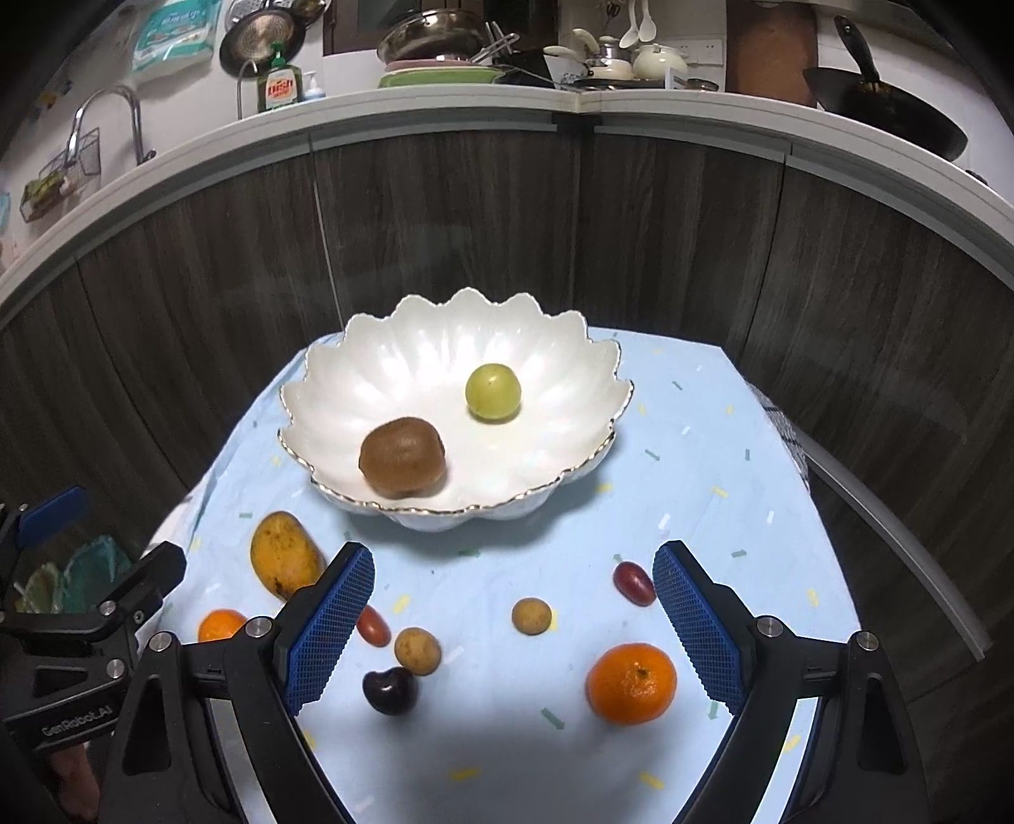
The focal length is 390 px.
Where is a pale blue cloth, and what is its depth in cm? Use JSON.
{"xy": [698, 468], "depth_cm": 30.4}
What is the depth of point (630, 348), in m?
0.448
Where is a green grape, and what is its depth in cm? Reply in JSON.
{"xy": [491, 390], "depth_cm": 32.0}
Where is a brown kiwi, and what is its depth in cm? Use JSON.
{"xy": [403, 461], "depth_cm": 25.3}
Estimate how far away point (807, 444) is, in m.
0.398
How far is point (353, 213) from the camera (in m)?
0.456
